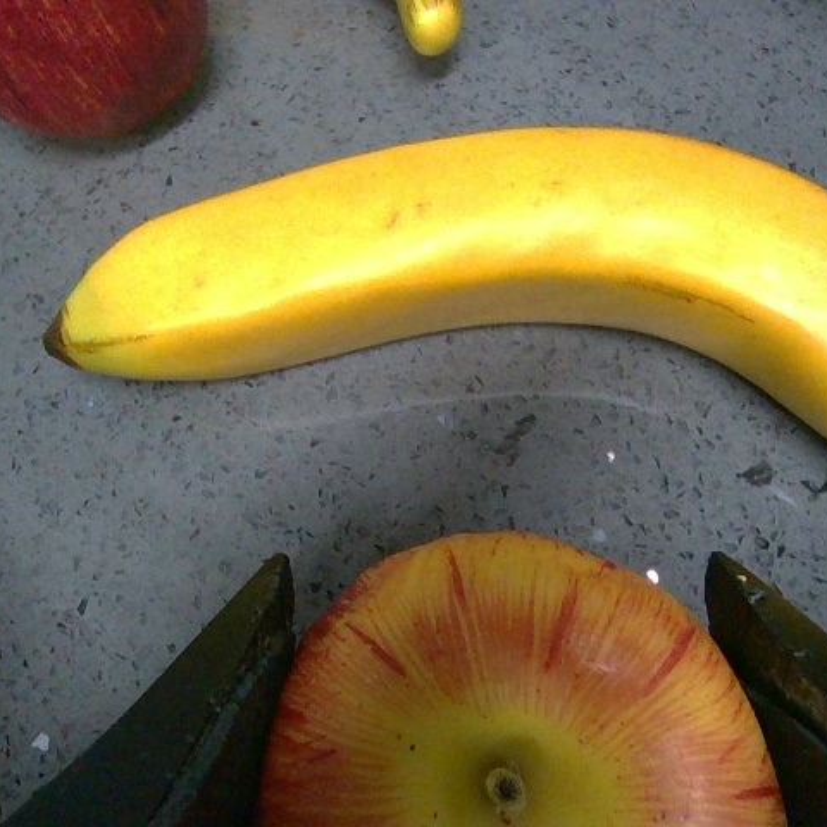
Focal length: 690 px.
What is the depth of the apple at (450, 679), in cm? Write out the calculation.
Physical size ≈ 5.0 cm
Opposite edges: (288, 679), (736, 679)
Size in pixels = 736 - 288 = 448 px
Distance = focal length · physical size / size in pixels = 690 · 5.0 / 448 = 7.7 cm
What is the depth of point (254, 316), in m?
0.13
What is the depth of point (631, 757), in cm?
6.8
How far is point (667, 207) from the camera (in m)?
0.13
